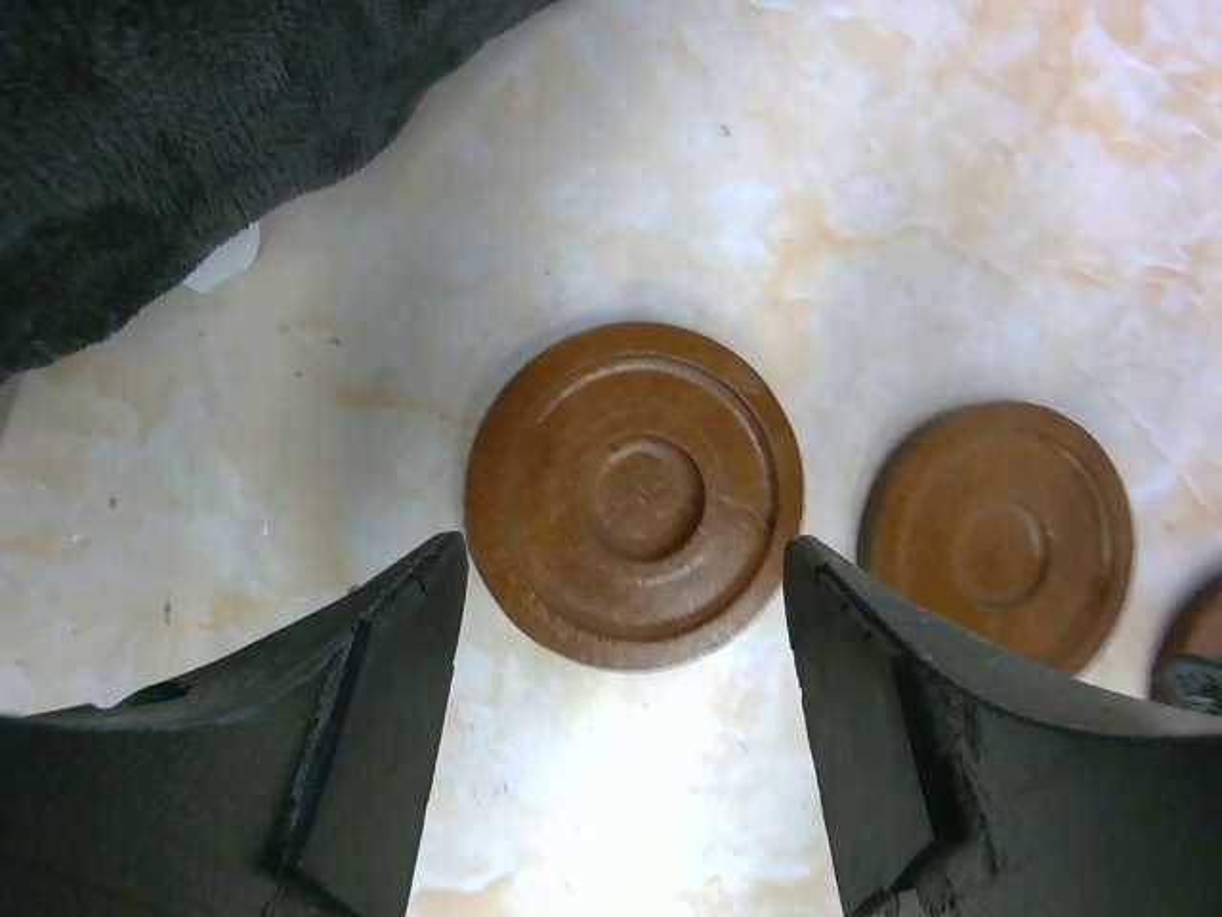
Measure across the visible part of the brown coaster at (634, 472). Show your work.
Real size ≈ 10.8 cm
Opposite edges: (578, 660), (687, 332)
Size in the image = sqrt((687 - 578)^2 + (660 - 332)^2) = 346 px
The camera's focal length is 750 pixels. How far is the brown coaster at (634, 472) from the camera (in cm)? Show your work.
Distance from the camera = focal length * real size / size in the image = 750 * 10.8 / 346 = 23.4 cm
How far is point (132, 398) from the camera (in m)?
0.21
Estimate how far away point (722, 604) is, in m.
0.24
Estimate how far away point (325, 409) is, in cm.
22.2
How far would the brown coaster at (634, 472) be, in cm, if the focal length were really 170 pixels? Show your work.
Distance from the camera = focal length * real size / size in the image = 170 * 10.8 / 346 = 5.3 cm
